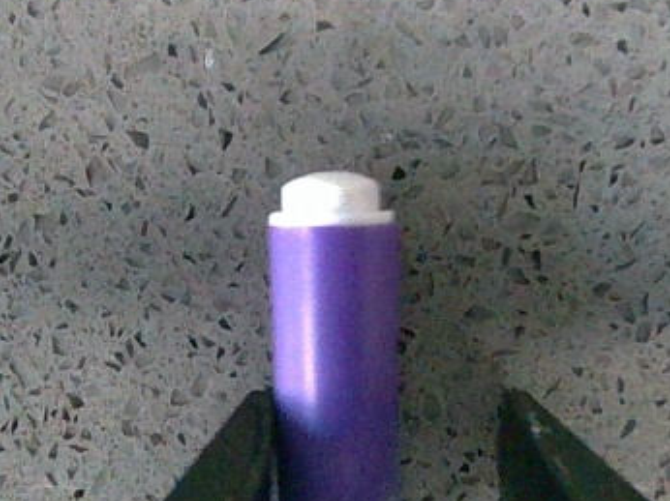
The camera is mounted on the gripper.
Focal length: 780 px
**how far point (x=537, y=258) from point (x=301, y=397)
Measure in cm.**
3.7

**What's the 3D distance point (x=0, y=302) to point (x=440, y=70), in cm?**
6.6

**Tell me how far it is between point (x=18, y=68) and point (x=423, y=442). Measure in cm.**
7.3

**I need to know if point (x=349, y=269) is closer than 20 centimetres to the camera.**
yes

**Point (x=0, y=302) — depth, in cm?**
10.2

**How far does the camera sit from point (x=423, y=442), in cm?**
10.3

**Depth of point (x=440, y=70) from the viewer, in cm?**
10.1

